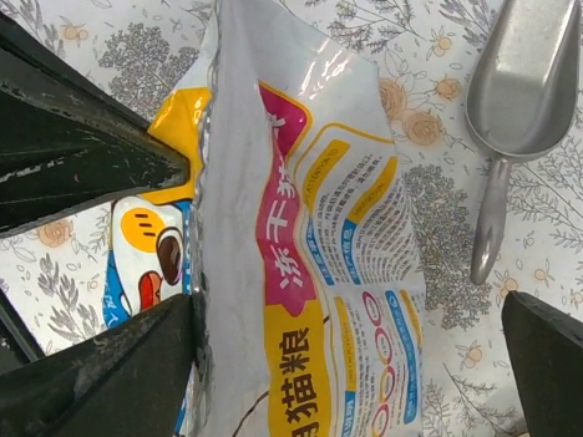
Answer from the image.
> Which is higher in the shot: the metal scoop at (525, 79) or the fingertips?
the metal scoop at (525, 79)
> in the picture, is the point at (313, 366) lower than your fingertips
yes
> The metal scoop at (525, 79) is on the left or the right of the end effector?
right
